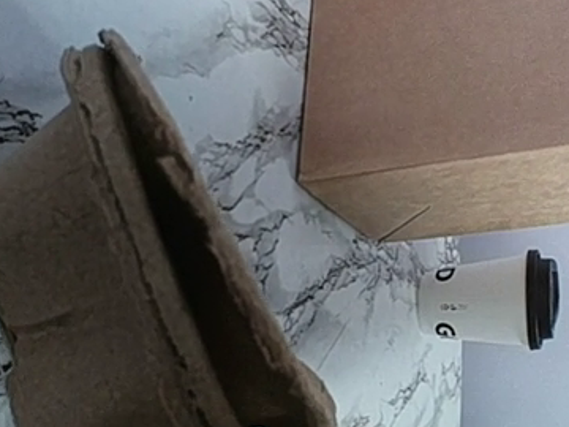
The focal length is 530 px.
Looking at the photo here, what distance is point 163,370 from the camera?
0.271ft

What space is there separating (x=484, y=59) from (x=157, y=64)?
0.554ft

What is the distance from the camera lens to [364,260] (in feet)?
1.232

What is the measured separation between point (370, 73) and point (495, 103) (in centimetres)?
7.9

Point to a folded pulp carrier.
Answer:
[114, 285]

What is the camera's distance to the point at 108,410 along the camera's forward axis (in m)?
0.094

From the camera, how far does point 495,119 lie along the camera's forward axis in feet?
0.817

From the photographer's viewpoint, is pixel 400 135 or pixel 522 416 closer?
pixel 400 135

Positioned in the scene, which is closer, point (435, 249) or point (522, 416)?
point (435, 249)

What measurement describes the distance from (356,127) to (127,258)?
22.7 centimetres

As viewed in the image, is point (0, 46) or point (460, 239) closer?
point (0, 46)

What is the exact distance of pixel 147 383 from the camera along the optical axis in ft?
0.295

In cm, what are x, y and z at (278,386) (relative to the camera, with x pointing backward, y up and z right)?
(-9.1, -3.0, -0.1)

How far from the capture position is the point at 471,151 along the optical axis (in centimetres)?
25.1

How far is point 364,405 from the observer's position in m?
0.365

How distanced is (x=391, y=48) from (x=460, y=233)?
0.135 meters

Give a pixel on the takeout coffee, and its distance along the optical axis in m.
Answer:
(490, 299), 0.432 m

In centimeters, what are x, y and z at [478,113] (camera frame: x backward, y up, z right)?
(-25.6, 4.9, 9.9)

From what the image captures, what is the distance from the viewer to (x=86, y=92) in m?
0.081
